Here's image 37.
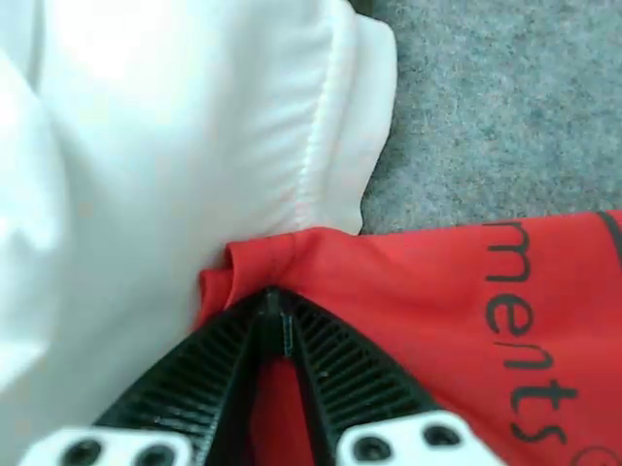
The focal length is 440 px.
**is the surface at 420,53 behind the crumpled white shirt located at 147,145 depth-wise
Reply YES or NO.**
YES

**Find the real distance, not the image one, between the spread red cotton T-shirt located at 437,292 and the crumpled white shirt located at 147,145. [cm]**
8.6 centimeters

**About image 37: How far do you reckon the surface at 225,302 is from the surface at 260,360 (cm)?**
1.9 centimeters

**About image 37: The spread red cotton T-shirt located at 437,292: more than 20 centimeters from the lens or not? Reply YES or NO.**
NO

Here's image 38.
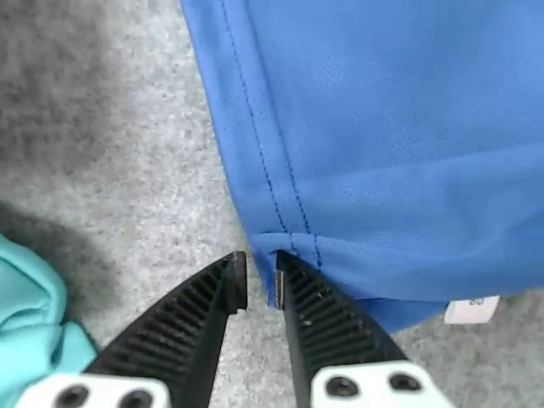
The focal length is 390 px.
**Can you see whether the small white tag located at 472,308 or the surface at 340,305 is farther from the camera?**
the small white tag located at 472,308

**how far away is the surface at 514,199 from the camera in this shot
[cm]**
11.7 centimeters

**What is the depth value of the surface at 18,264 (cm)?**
11.5 centimeters

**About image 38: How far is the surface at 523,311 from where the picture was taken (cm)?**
13.3 centimeters

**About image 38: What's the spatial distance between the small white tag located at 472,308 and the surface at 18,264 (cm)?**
14.3 centimeters

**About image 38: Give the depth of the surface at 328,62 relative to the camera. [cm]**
11.7 centimeters

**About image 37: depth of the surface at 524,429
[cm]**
11.8 centimeters

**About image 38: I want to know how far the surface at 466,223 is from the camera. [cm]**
11.9 centimeters

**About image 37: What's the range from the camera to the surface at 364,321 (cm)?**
12.3 centimeters

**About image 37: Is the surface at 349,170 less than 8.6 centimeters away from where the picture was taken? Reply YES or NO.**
NO

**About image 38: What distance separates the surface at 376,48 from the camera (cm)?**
11.7 centimeters

